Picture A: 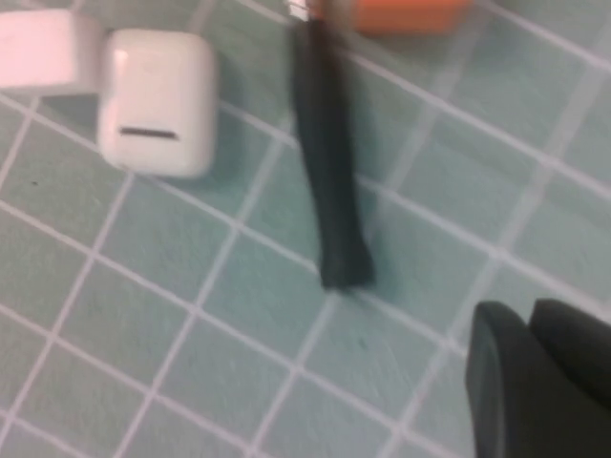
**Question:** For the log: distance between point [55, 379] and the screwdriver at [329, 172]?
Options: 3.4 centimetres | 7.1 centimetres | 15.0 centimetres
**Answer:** 15.0 centimetres

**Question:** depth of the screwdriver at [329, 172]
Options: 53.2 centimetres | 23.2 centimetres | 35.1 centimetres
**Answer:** 23.2 centimetres

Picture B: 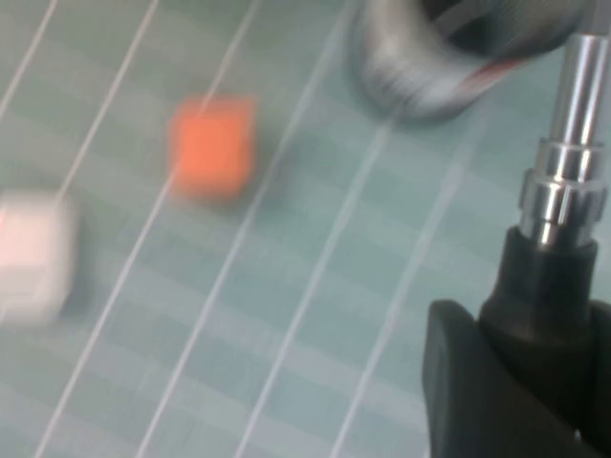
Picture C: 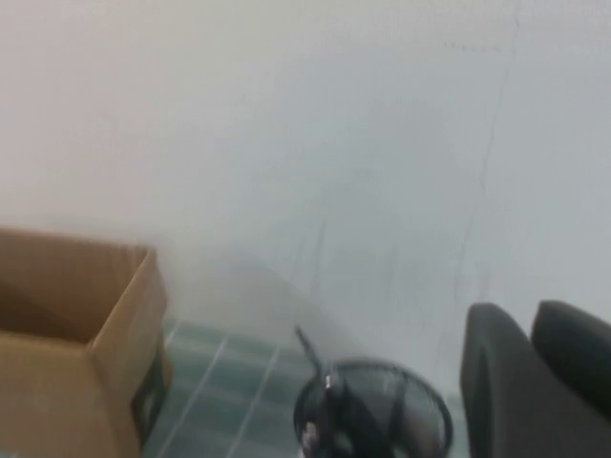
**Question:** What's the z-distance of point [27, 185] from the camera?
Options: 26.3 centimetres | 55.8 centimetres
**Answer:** 55.8 centimetres

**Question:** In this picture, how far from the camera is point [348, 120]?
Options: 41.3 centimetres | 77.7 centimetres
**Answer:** 41.3 centimetres

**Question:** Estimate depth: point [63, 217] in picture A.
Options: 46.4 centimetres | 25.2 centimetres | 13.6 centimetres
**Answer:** 25.2 centimetres

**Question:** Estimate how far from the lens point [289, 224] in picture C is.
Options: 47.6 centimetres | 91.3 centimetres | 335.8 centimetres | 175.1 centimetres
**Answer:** 47.6 centimetres

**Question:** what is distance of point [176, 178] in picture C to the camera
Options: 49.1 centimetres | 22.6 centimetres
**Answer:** 49.1 centimetres

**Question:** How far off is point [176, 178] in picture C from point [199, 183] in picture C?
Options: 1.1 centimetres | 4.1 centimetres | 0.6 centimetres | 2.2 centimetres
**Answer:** 2.2 centimetres

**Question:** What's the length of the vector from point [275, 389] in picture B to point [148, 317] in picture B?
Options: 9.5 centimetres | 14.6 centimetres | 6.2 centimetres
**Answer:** 9.5 centimetres

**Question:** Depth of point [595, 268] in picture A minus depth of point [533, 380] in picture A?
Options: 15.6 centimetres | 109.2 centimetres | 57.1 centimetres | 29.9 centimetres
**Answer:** 15.6 centimetres

